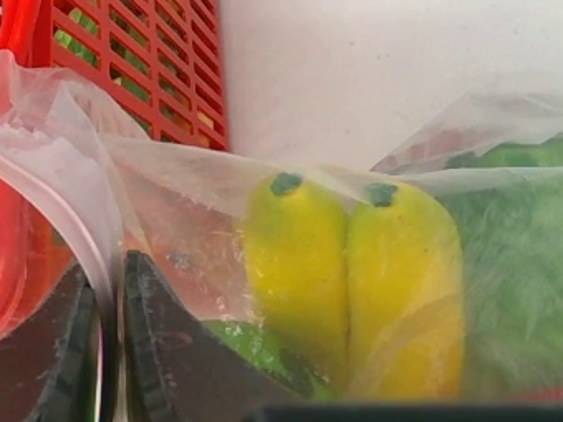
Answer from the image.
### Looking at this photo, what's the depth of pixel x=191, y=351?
92 millimeters.

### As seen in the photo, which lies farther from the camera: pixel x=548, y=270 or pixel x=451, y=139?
Pixel x=451, y=139.

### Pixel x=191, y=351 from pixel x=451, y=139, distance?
319 millimeters.

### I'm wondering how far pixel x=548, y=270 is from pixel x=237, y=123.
202 millimeters.

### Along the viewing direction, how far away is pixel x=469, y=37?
401 millimeters.

